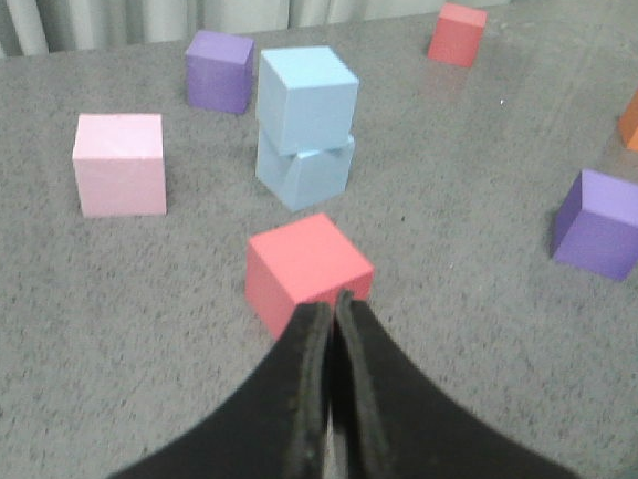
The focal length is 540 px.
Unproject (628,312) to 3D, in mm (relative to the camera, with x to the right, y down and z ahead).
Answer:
(248, 58, 436)

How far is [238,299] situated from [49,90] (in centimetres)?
33.4

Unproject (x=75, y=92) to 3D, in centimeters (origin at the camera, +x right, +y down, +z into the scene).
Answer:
(-25.0, -15.2, 56.1)

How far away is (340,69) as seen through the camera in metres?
0.413

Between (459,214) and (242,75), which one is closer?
(459,214)

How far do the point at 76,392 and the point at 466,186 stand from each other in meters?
0.378

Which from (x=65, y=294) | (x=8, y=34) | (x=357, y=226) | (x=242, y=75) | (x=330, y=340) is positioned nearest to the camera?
(x=330, y=340)

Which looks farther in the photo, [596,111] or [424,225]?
[596,111]

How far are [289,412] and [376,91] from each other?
61.2cm

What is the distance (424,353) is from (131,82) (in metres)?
0.427

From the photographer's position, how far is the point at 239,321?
384 mm

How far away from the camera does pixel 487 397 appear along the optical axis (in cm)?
36.6

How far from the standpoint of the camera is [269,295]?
356mm

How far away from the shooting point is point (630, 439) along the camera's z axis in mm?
357

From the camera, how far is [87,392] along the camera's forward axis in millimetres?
336

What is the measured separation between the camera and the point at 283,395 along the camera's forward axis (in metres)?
0.080

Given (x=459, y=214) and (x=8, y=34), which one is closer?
(x=459, y=214)

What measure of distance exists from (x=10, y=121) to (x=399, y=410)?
547 millimetres

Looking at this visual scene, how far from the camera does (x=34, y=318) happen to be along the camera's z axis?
368mm

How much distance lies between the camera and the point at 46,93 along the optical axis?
21.77 inches

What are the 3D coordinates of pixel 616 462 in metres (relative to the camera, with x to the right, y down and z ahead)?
(0.185, 0.139, 0.344)

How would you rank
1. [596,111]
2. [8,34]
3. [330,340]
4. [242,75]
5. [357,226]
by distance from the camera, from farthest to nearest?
[596,111]
[8,34]
[242,75]
[357,226]
[330,340]

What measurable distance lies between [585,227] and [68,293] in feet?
1.302
